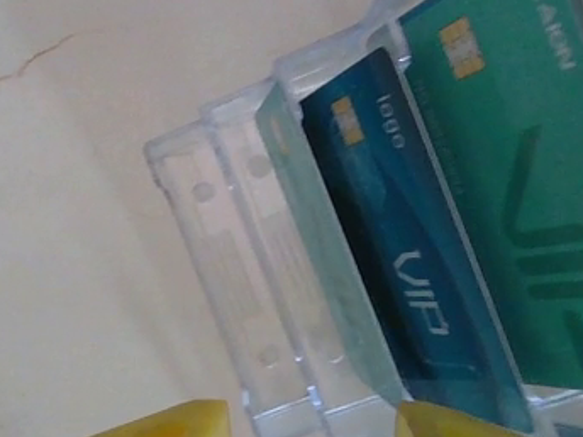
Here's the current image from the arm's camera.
Would the blue card at pixel (395, 246) be close enough for the gripper fingertips to reach if they can move at most 1.6 inches in a straight line? Answer: No
Is the teal-green card at pixel (561, 212) within reach for the gripper fingertips if they can only go 1 inch in a straight line? Answer: No
